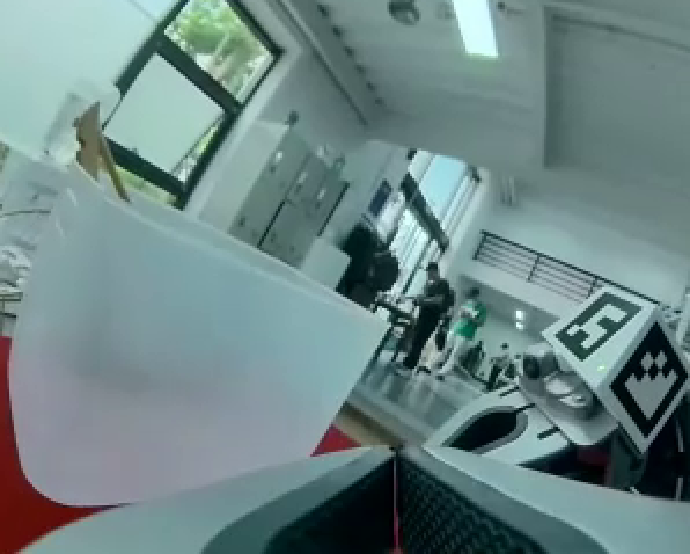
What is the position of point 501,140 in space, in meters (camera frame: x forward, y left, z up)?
(3.021, -1.468, 1.322)

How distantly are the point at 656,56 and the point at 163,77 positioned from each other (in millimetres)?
3409

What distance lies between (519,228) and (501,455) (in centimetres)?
455.5

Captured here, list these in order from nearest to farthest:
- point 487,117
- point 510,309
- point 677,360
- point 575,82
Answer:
1. point 677,360
2. point 575,82
3. point 487,117
4. point 510,309

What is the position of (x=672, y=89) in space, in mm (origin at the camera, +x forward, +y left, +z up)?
(1458, -1980, 1182)

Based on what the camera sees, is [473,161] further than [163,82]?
Yes

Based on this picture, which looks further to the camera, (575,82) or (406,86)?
(406,86)

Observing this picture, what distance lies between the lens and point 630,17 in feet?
3.788

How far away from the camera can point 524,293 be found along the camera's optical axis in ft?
13.074

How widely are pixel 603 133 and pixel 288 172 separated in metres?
2.555

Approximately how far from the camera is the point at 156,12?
216.2 cm

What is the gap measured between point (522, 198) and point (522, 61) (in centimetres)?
241.2

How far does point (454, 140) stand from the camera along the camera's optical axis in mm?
3269

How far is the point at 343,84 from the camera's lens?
326.8 cm

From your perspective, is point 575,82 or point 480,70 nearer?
point 575,82

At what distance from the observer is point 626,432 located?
0.161 meters

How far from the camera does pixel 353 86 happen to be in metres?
3.353

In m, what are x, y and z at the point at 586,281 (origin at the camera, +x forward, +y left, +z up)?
(3.653, -2.905, -0.066)

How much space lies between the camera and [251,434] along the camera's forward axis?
34.6 cm

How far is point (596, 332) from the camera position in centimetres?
19.6

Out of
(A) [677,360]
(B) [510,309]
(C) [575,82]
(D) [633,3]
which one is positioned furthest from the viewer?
(B) [510,309]

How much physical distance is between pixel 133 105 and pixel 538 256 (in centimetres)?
448.3

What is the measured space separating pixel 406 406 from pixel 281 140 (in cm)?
271.1
